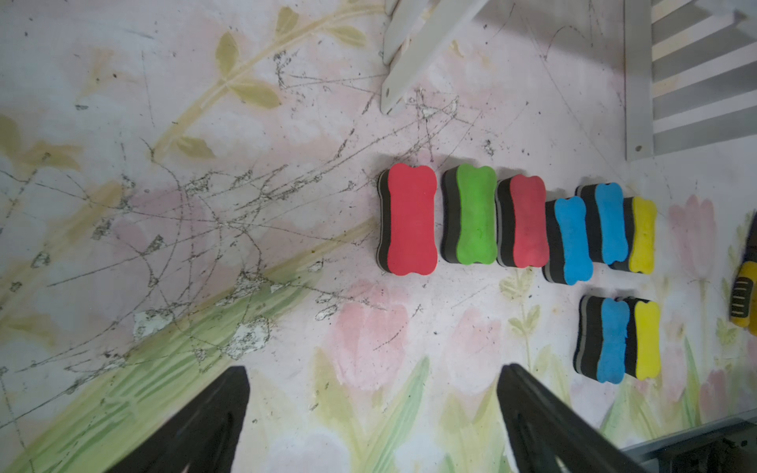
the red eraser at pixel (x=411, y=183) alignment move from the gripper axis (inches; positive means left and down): [-1.0, -1.3]
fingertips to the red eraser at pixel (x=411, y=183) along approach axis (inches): 4.5
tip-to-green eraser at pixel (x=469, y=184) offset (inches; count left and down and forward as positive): [-2.8, -1.1, 5.1]
